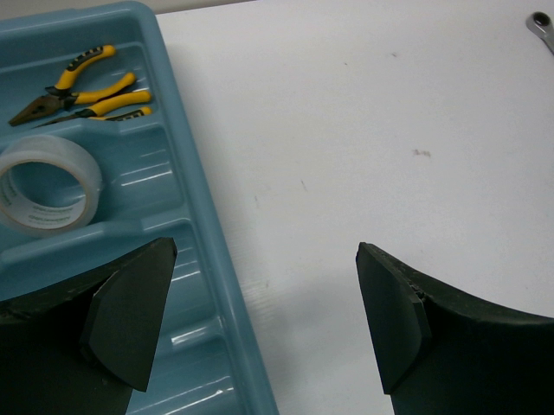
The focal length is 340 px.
Operator: Would the centre of the photo get closer to the yellow-handled pliers at <61, 97> if the yellow-handled pliers at <61, 97> were nudged slightly rightward?
Robot: Yes
Operator: Gripper's trailing side when heading for the yellow-handled pliers at <61, 97>, camera view: right or left?
Robot: Right
